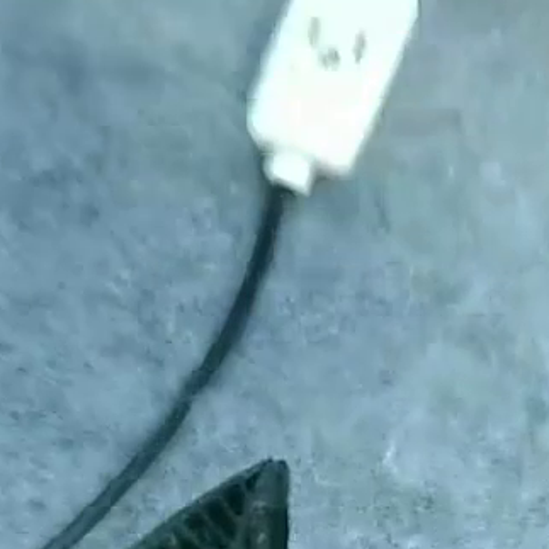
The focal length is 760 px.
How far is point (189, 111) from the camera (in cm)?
20.3
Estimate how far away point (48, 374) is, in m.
0.19
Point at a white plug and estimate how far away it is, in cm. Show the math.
Position in the image: (340, 36)
Endpoints: (267, 50), (385, 97)
Span in the image = sqrt((385 - 267)**2 + (97 - 50)**2) = 127 px
True span ~ 3.1 cm
Distance = focal length * true span / span in the image = 760 * 3.1 / 127 = 18.6 cm
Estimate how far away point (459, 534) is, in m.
0.19
